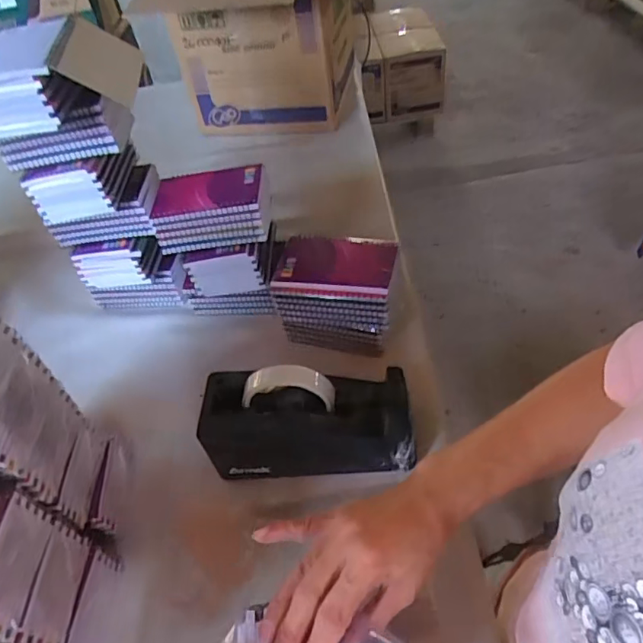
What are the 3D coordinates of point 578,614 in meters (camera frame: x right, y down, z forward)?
(0.126, 0.144, 0.256)

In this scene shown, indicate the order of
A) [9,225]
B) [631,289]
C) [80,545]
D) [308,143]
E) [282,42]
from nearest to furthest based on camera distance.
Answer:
[80,545] → [282,42] → [308,143] → [9,225] → [631,289]

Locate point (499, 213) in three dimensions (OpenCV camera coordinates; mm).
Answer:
(669, -406, 1961)

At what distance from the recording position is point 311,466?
20.40 inches

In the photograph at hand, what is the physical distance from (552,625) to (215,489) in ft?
1.12

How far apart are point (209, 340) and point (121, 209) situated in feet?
0.65

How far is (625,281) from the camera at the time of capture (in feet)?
5.47

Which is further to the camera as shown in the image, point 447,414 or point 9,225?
point 447,414

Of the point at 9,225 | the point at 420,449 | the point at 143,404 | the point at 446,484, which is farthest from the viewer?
the point at 420,449

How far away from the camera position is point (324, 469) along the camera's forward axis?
0.52 metres

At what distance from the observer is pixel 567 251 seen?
70.76 inches

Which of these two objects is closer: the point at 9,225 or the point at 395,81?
the point at 9,225

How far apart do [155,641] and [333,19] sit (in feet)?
3.10

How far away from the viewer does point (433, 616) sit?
0.46m

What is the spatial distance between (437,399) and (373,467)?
3.355 feet

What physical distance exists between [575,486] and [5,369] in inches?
14.91

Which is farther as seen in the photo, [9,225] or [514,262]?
[514,262]

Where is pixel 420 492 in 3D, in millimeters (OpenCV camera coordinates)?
(69, 119, 364)

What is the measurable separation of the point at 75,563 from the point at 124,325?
35.1 cm

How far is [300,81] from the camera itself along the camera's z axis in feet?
3.15

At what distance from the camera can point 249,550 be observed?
1.637ft

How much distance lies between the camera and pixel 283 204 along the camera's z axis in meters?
0.87

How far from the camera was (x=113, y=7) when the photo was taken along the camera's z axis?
1624 millimetres
